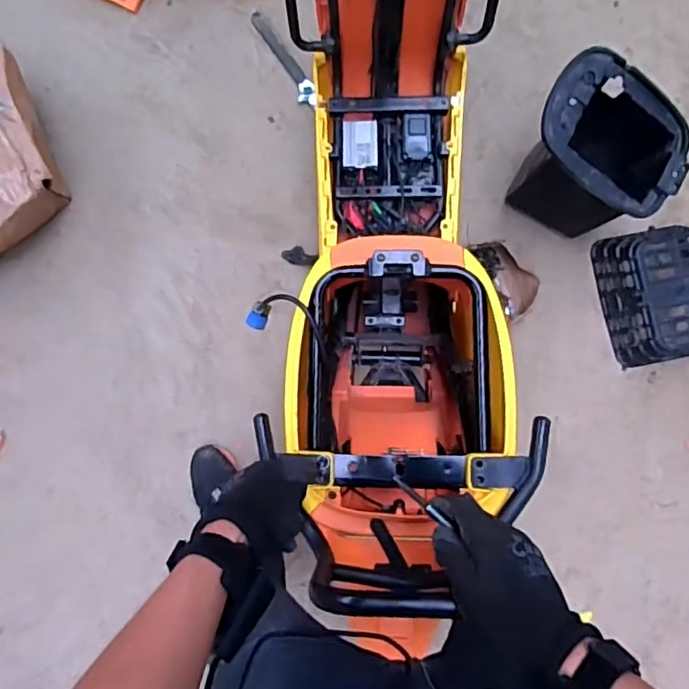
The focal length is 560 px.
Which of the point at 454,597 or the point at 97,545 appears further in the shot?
the point at 97,545

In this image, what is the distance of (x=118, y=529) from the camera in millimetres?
1196

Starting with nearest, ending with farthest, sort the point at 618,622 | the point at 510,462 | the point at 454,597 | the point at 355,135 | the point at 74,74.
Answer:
the point at 454,597
the point at 510,462
the point at 355,135
the point at 74,74
the point at 618,622

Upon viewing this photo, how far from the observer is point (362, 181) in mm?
1045

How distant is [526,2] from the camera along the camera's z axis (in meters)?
1.371

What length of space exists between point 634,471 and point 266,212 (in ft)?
3.431

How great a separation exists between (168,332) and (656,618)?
1.274 meters

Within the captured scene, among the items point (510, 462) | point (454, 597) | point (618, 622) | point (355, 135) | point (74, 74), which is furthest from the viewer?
point (618, 622)

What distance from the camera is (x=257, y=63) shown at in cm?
127.9

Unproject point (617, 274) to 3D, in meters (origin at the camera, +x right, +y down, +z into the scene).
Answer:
(0.632, -0.165, 1.307)

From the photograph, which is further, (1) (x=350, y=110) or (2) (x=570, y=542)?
(2) (x=570, y=542)

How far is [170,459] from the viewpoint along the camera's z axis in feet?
3.927

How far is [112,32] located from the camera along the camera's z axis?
122.2cm

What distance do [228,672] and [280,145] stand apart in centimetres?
106.6

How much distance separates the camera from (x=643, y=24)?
1.480m

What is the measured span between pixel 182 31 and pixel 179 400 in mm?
856

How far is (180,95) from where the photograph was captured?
4.073 ft

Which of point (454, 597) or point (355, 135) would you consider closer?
point (454, 597)

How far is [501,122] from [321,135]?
548mm

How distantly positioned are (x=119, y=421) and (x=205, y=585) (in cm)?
88.3

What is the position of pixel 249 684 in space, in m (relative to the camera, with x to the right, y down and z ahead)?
(-0.083, 0.295, 0.508)

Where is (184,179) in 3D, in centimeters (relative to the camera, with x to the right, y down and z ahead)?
(-36.1, -37.1, 122.8)

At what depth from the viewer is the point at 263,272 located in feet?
3.961
